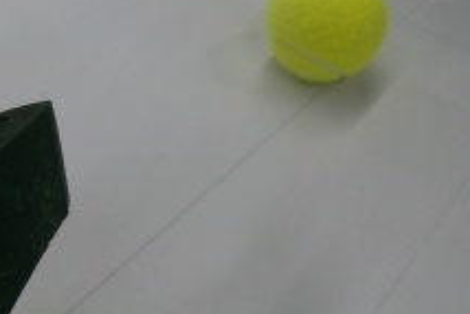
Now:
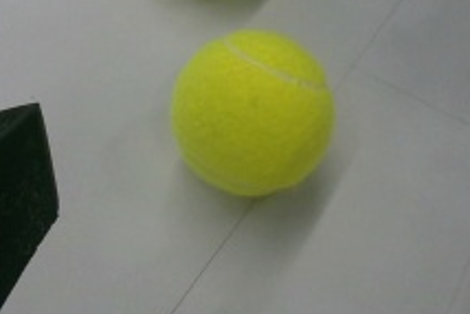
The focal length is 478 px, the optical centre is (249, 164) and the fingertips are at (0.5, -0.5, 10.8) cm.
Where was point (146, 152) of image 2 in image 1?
[239, 56]
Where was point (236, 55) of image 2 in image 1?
out of view
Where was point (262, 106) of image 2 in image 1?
out of view
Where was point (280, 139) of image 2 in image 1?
[346, 19]
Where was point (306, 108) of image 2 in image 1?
[367, 2]
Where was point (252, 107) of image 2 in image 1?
out of view
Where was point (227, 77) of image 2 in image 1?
out of view
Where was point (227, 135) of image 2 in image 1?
[309, 14]
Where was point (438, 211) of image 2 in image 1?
[466, 114]
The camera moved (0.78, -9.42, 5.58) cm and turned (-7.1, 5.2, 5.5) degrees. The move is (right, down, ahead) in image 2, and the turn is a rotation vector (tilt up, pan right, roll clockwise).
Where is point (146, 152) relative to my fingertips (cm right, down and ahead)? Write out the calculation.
In image 1: (239, 56)
Lens distortion: small
With the camera's turn undone = (239, 56) rotated by (7.1, -5.2, -5.5) degrees = (181, -6)
Shift in y = -6 − 152 = -158 px
Pixels from centre = -6 − 164 = -170 px
Depth = (focal length × move down − pixels from centre × move ahead) ÷ shift = (478 × (-9.42) − (-170) × 5.58) ÷ (-158) = (-4502.76 − (-948.6)) ÷ (-158) = -3554.16 ÷ (-158) = 22.5 cm
Right of the camera = (x − centre x) × depth ÷ focal length = (146 − 249) × 22.5 ÷ 478 = -4.8 cm
Down from the camera = (y − centre y) × depth ÷ focal length = (152 − 164) × 22.5 ÷ 478 = -0.6 cm
From the fingertips = (right, down, depth) − fingertips = (-4.8, -0.6, 22.5) − (0.5, -0.5, 10.8) = (-5.3, -0.1, 11.7) cm
Would closing now pinch that exact spot? no
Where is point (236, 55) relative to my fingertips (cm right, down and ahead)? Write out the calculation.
In image 1: out of view, so can't triangulate
Depth ≈ 17.2 cm
Right of the camera = (x − centre x) × depth ÷ focal length = (236 − 249) × 17.2 ÷ 478 = -0.5 cm
Down from the camera = (y − centre y) × depth ÷ focal length = (55 − 164) × 17.2 ÷ 478 = -3.9 cm
From the fingertips = (right, down, depth) − fingertips = (-0.5, -3.9, 17.2) − (0.5, -0.5, 10.8) = (-1.0, -3.4, 6.4) cm
Would closing now pinch that exact spot? no
